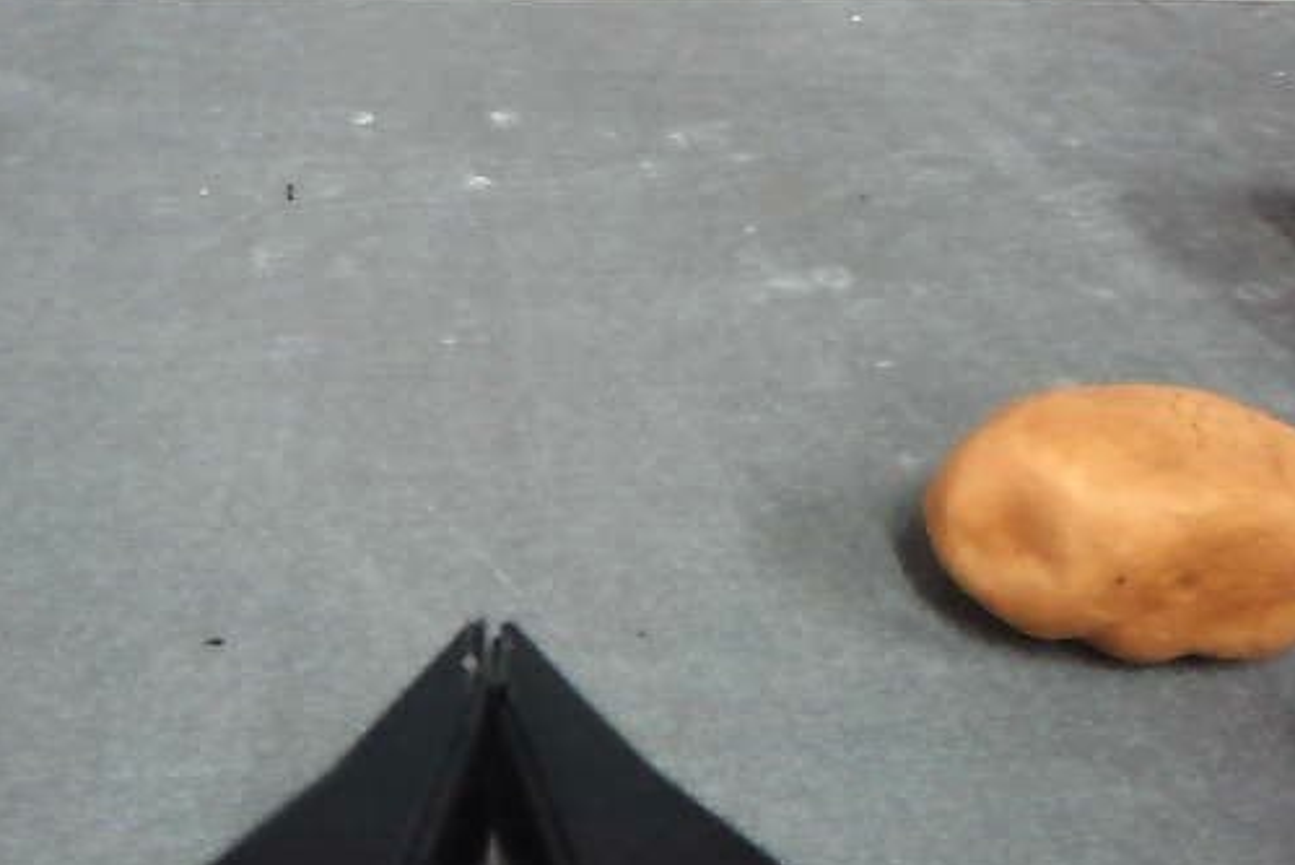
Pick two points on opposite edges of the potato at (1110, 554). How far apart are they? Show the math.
Actual size: about 6.1 cm
Endpoints: (1110, 385), (1110, 655)
Size in pixels = 655 - 385 = 270 px
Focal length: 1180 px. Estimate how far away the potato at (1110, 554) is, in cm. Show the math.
Distance = focal length * actual size / size in pixels = 1180 * 6.1 / 270 = 26.7 cm
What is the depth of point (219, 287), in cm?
40.9
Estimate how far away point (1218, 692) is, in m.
0.271
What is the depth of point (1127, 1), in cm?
71.6
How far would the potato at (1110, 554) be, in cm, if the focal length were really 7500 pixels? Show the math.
Distance = focal length * actual size / size in pixels = 7500 * 6.1 / 270 = 169.4 cm
